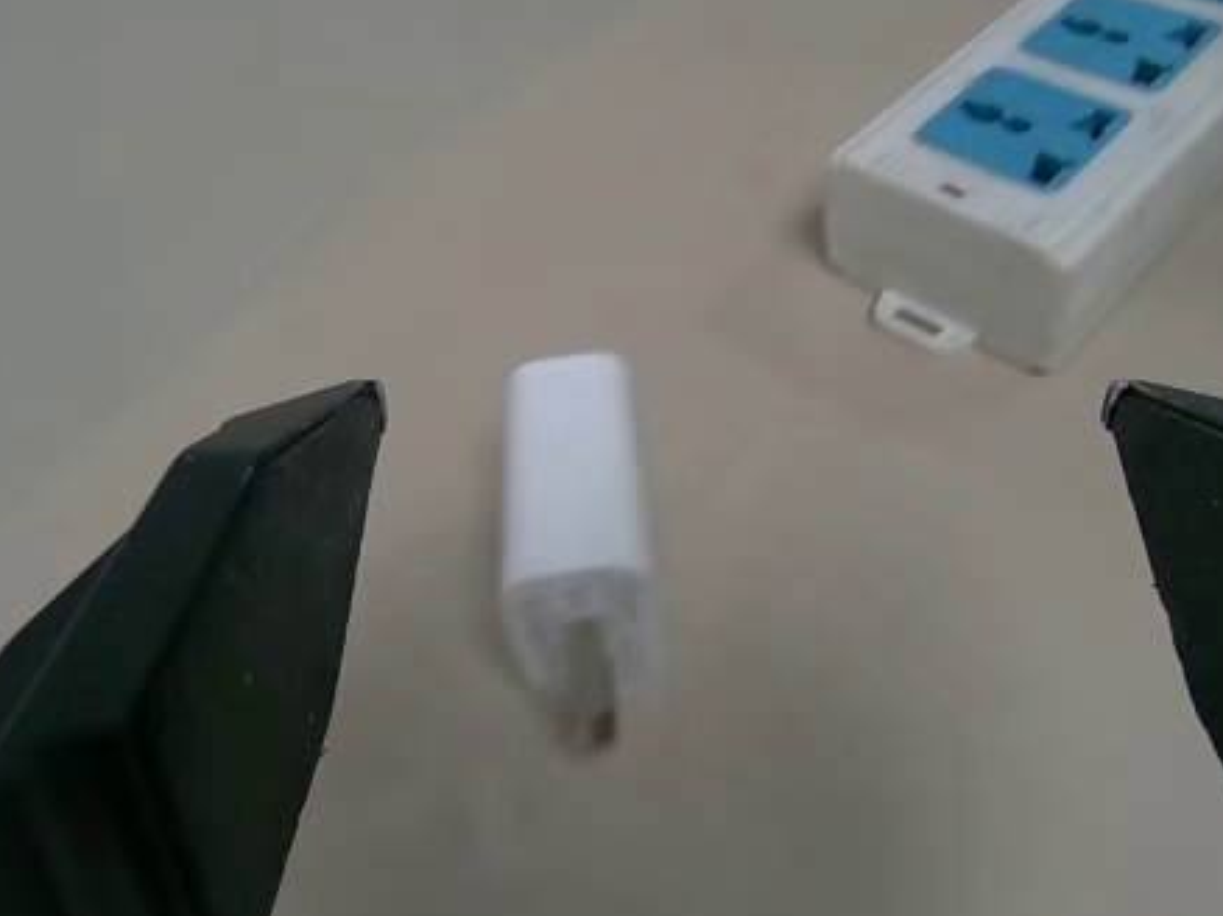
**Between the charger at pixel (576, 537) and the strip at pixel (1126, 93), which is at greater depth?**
It would be the strip.

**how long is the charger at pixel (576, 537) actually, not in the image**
Around 72 millimetres, longest side.

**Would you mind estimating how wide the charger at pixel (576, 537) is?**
25 millimetres wide.

